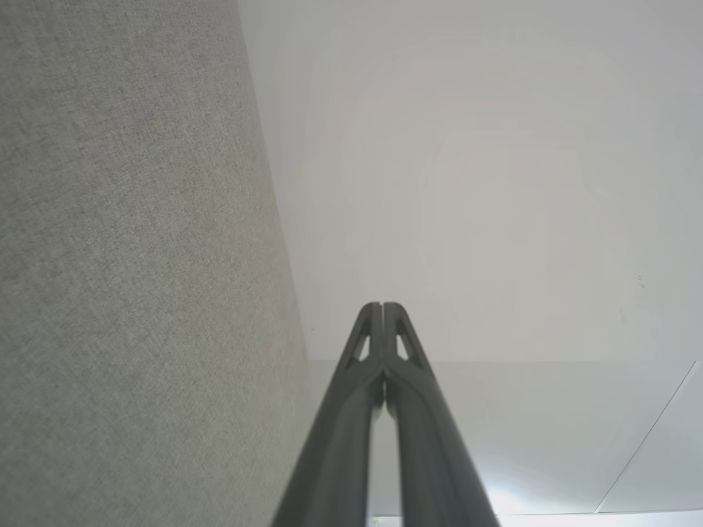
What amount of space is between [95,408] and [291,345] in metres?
0.279

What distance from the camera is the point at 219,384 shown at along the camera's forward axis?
0.260 meters

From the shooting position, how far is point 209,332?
0.810 ft

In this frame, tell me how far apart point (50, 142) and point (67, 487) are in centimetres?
13.6

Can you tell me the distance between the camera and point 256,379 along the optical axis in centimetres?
32.4

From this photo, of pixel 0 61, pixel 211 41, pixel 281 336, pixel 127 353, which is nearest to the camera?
pixel 0 61

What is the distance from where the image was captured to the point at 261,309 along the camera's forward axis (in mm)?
337

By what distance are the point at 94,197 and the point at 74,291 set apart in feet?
0.134

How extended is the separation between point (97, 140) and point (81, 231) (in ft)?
0.135

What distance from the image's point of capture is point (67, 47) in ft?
0.486

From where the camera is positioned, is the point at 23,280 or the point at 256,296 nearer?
the point at 23,280

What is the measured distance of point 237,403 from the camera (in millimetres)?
289

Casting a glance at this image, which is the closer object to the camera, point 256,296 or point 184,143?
point 184,143

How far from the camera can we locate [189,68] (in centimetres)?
23.1

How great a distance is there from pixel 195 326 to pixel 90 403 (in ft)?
0.242

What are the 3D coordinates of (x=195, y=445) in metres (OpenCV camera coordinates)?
(-0.094, 0.110, 0.228)

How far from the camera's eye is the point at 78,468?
0.155 m

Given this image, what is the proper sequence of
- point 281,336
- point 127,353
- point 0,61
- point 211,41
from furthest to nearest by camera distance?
point 281,336 > point 211,41 > point 127,353 > point 0,61

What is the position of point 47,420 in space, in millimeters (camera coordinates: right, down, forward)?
(-114, 59, 143)

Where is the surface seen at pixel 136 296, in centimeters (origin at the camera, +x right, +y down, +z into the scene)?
(-10.4, 1.6, 18.4)

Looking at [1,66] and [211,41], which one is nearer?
[1,66]

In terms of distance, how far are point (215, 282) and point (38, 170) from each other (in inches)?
4.99

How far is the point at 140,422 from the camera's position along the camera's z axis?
0.187m
